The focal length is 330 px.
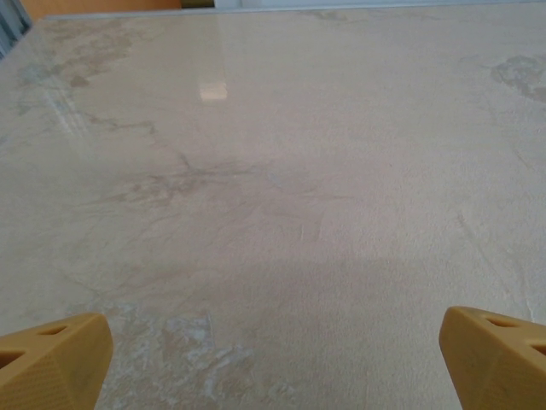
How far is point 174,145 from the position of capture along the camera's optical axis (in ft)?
0.778

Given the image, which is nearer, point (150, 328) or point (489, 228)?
point (150, 328)

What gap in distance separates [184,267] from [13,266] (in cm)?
9.5

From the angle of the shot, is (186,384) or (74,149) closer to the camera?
(186,384)

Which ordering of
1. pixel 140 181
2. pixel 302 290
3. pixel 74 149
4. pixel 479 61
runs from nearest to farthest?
pixel 302 290
pixel 140 181
pixel 74 149
pixel 479 61

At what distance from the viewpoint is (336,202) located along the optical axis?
201mm

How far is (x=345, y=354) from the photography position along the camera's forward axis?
148 mm

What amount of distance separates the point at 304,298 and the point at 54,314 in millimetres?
124

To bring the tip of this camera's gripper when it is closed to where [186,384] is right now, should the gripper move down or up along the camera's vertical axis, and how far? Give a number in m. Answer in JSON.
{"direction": "down", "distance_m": 0.044}

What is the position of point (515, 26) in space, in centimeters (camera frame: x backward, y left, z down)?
(-33.1, -24.7, -17.7)

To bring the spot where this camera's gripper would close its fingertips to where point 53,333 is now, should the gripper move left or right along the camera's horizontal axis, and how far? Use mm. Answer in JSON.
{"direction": "left", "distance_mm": 53}

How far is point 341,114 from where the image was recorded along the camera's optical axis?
254mm

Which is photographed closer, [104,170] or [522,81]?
[104,170]

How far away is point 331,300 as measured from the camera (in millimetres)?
164

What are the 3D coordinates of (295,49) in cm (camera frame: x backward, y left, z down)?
(-31.5, -2.5, -14.5)

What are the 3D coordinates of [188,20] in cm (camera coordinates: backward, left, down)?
(-36.2, 8.9, -19.9)

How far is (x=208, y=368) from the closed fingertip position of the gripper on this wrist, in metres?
0.071

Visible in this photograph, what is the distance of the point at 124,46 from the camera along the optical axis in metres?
0.330

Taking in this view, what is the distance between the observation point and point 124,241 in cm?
18.8

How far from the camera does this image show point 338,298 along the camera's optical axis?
6.47 inches

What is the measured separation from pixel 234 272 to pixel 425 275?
9.9 cm

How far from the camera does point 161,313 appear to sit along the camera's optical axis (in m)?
0.162

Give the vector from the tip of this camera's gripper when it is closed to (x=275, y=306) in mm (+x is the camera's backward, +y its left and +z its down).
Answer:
(-69, -2, 16)

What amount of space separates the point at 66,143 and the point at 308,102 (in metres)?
0.184

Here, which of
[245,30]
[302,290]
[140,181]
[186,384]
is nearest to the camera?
[186,384]

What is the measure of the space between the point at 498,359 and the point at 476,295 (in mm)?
106

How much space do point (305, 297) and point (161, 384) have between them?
0.247 ft
